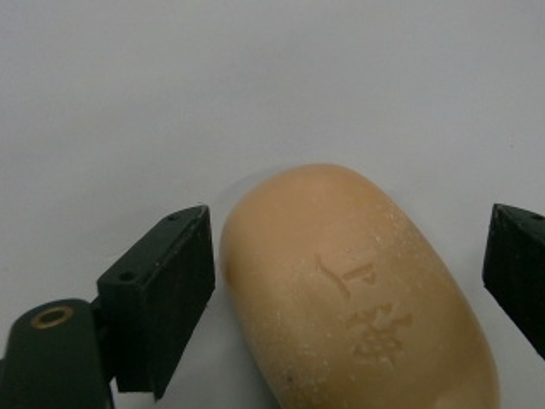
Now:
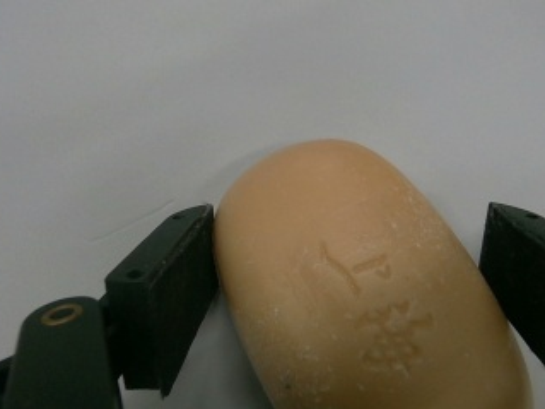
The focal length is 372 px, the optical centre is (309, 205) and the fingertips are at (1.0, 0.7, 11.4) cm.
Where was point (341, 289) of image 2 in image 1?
[334, 294]
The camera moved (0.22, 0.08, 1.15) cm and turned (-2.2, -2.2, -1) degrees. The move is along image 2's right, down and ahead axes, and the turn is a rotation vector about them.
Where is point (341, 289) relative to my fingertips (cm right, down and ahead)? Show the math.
Same point in image 1: (334, 294)
Lens distortion: small
With the camera's turn undone = (334, 294) rotated by (2.2, 2.2, 1) degrees = (347, 280)
Shift in y = 280 - 289 = -9 px, too small to triangulate
Depth by eye: about 6.8 cm
Right of the camera = (x - centre x) * depth / focal length = (341 - 309) * 6.8 / 372 = 0.6 cm
Down from the camera = (y - centre y) * depth / focal length = (289 - 205) * 6.8 / 372 = 1.5 cm
Offset = (right, down, depth) - fingertips = (0.6, 1.5, 6.8) - (1.0, 0.7, 11.4) = (-0.4, 0.8, -4.6) cm
Would the fingertips close on that exact spot? maybe
